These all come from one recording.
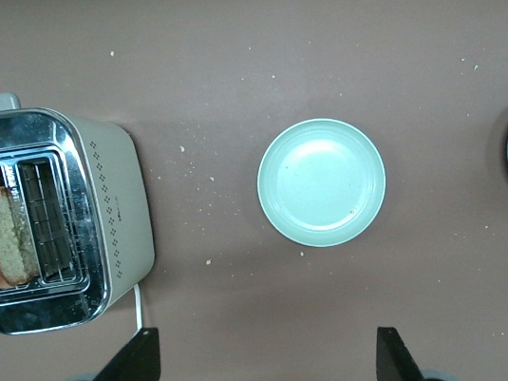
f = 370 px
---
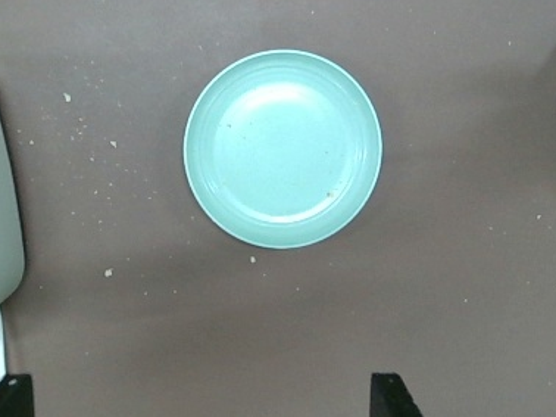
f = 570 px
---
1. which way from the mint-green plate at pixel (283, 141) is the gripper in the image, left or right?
left
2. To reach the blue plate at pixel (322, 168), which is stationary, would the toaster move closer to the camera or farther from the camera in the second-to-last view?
farther
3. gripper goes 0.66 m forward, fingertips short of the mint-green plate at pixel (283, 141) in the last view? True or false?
False.
